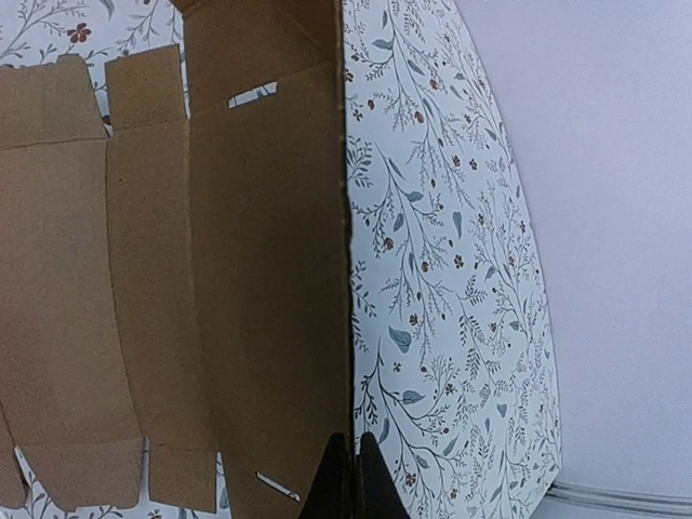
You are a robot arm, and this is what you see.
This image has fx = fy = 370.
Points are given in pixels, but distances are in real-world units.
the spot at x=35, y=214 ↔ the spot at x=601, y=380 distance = 28.8 inches.
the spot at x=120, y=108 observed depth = 6.4 inches.
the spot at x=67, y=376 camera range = 6.3 inches.
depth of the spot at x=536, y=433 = 19.7 inches.
